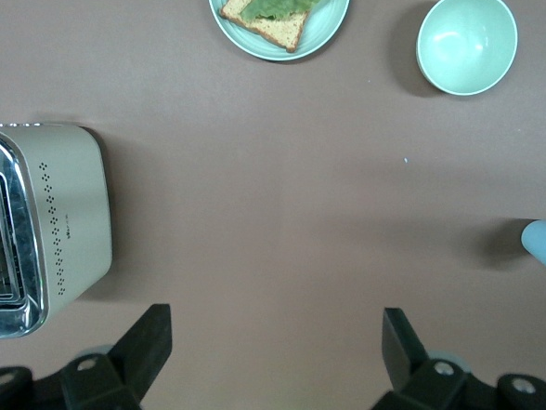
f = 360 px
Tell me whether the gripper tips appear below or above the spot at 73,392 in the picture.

above

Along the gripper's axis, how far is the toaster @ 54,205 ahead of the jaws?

10.7 inches

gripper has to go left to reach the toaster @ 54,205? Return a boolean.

true

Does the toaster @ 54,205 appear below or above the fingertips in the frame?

above

